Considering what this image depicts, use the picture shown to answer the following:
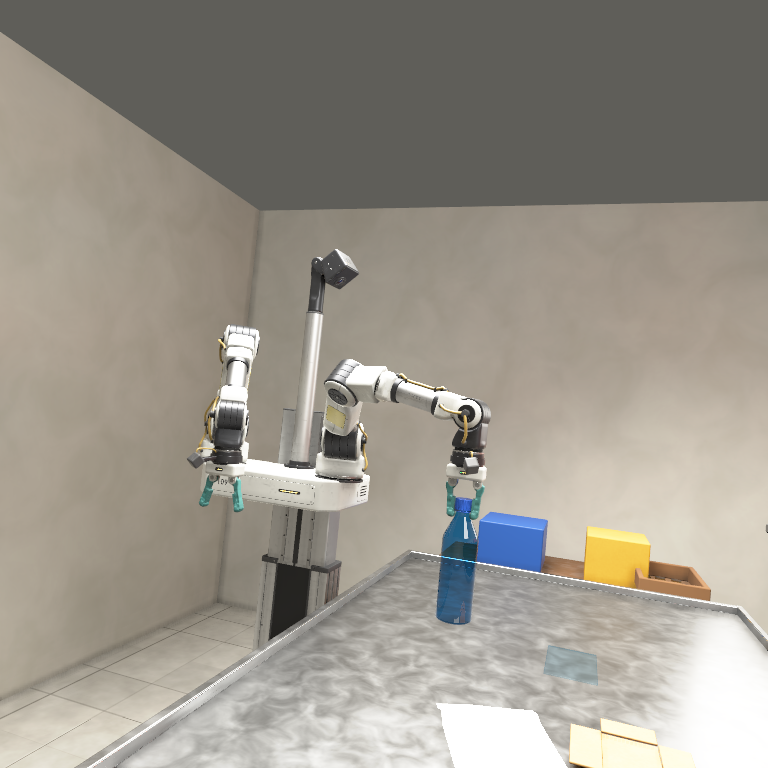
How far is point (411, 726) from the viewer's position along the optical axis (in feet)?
3.328

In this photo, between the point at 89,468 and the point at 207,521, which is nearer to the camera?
the point at 89,468

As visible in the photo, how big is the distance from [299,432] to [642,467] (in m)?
2.298

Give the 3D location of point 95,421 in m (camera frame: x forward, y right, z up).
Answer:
(2.946, -1.408, -0.183)

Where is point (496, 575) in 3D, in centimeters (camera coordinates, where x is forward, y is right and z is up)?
(209.7, 39.1, -66.5)

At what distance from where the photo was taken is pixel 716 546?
10.393 feet

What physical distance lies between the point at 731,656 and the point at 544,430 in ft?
6.637

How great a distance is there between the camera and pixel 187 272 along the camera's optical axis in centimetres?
352.1

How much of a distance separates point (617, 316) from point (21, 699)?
346.1 centimetres

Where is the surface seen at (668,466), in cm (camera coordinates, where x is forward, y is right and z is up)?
(327.0, 154.1, -44.7)

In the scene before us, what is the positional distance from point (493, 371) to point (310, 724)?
2.804 m

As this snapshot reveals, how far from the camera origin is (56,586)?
279.8 cm

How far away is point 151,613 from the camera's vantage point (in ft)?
11.310

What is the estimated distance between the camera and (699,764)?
983mm

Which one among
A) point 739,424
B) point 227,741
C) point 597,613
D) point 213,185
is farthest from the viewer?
point 213,185

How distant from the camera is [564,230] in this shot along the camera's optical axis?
139.51 inches

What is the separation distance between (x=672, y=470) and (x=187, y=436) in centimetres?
277.3

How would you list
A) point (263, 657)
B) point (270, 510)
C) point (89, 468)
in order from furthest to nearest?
point (270, 510) → point (89, 468) → point (263, 657)

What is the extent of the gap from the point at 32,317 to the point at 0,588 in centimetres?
114.5

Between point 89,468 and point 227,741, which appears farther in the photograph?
point 89,468

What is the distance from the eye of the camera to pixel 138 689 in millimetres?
2781

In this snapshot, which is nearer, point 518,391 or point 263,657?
point 263,657

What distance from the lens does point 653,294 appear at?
3.363 m
